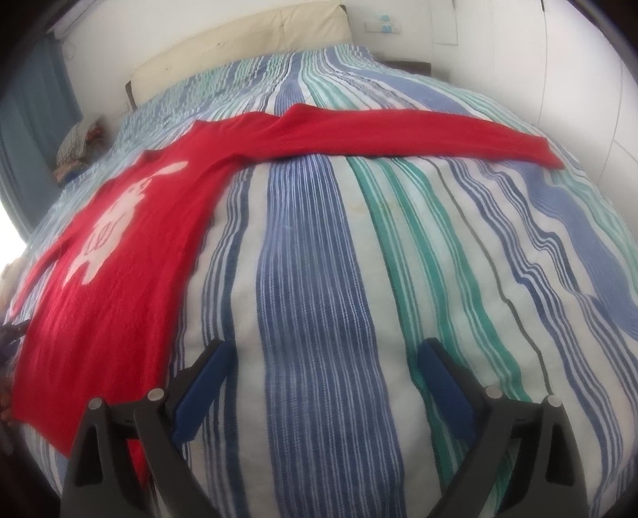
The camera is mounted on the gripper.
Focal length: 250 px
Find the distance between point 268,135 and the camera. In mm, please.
244 mm.
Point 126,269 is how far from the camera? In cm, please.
14.3 cm.
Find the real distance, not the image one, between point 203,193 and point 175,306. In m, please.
0.111 m.
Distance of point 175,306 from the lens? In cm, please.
11.6 cm.
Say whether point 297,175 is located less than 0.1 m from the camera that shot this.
No.
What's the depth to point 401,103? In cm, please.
25.9 cm.
